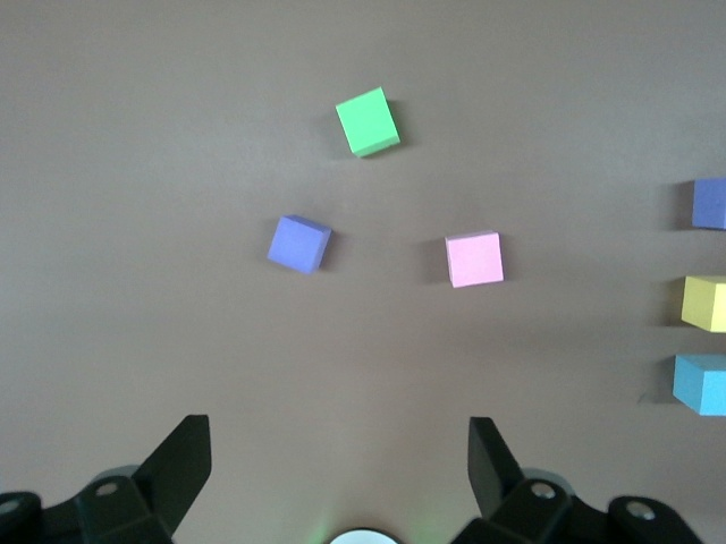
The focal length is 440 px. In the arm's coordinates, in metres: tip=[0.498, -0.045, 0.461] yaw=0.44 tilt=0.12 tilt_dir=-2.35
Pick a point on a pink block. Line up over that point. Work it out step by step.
Pink block: pixel (474, 254)
Going straight down, the gripper lands at: (397, 277)
Gap right in the image ≈ 0.099 m
Gap up in the image ≈ 0.036 m
Image right, in the arm's axes = (cos(yaw), sin(yaw)) = (cos(0.44), sin(0.44)) = (0.905, 0.426)
Image up, in the arm's axes = (-sin(yaw), cos(yaw)) = (-0.426, 0.905)
Move = gap right * image right + gap up * image up = 0.099 * (0.905, 0.426) + 0.036 * (-0.426, 0.905) = (0.074, 0.075) m
New position = tip + move = (0.498, -0.045) + (0.074, 0.075) = (0.572, 0.030) m
Length of the move = sqrt(0.074^2 + 0.075^2) = 0.105 m
Lined up already (within 0.02 m)? 0.105 >= 0.02, so no
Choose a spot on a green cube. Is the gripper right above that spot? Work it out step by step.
Green cube: pixel (366, 119)
Going straight down, the gripper lands at: (397, 277)
Gap right in the image ≈ -0.033 m
Gap up in the image ≈ 0.203 m
Image right, in the arm's axes = (cos(yaw), sin(yaw)) = (cos(0.44), sin(0.44)) = (0.905, 0.426)
Image up, in the arm's axes = (-sin(yaw), cos(yaw)) = (-0.426, 0.905)
Move = gap right * image right + gap up * image up = -0.033 * (0.905, 0.426) + 0.203 * (-0.426, 0.905) = (-0.116, 0.170) m
New position = tip + move = (0.498, -0.045) + (-0.116, 0.170) = (0.382, 0.125) m
Length of the move = sqrt((-0.116)^2 + 0.170^2) = 0.206 m
Lined up (within 0.02 m)? 0.206 >= 0.02, so no
